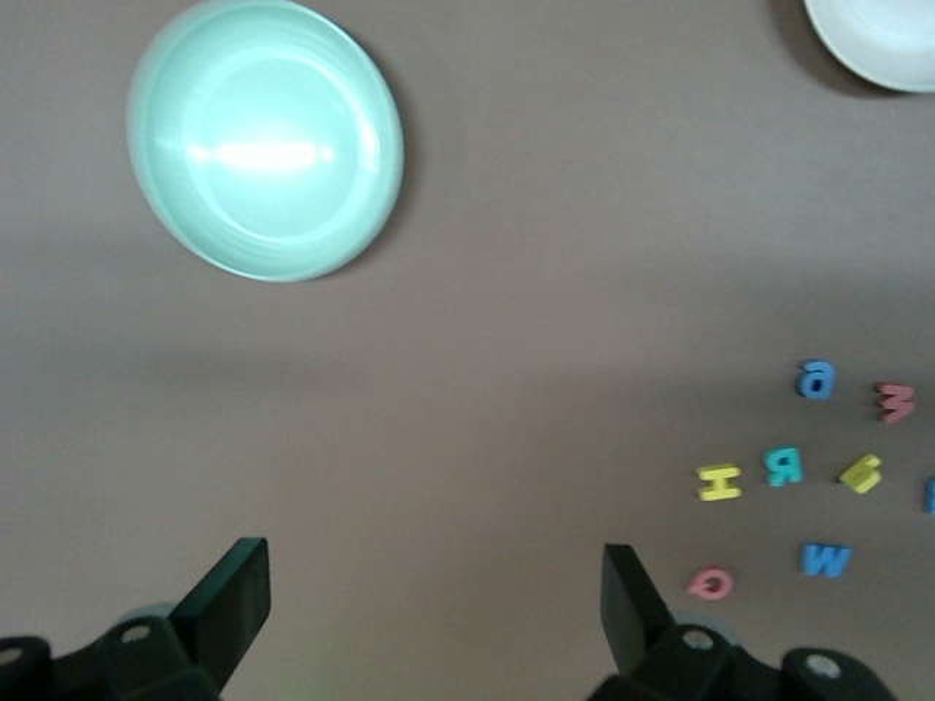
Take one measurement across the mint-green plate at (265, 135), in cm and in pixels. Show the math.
True size ≈ 20.5 cm
Opposite edges: (129, 140), (402, 140)
Size in the image = 402 - 129 = 273 px
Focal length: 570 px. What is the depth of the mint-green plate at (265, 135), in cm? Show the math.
Distance from the camera = focal length × true size / size in the image = 570 × 20.5 / 273 = 42.8 cm
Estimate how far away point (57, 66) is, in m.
0.433
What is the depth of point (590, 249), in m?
0.456
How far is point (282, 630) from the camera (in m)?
0.557
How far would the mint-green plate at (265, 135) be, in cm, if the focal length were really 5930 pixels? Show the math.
Distance from the camera = focal length × true size / size in the image = 5930 × 20.5 / 273 = 445.3 cm
